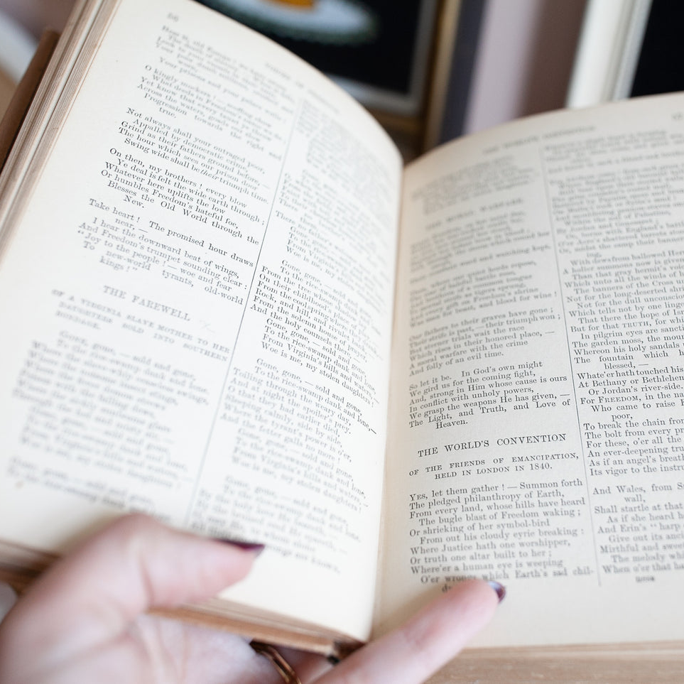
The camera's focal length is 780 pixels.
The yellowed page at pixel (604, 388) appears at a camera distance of 25.9 centimetres.
